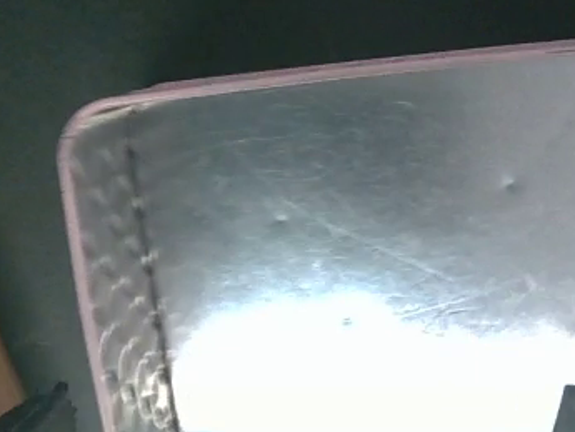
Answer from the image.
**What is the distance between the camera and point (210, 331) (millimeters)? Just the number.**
200

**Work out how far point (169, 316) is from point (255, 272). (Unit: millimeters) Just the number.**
31

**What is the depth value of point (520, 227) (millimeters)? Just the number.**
182

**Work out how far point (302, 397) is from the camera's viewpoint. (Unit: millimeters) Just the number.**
203

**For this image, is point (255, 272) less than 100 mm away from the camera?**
No

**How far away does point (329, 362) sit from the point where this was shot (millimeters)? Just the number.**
199

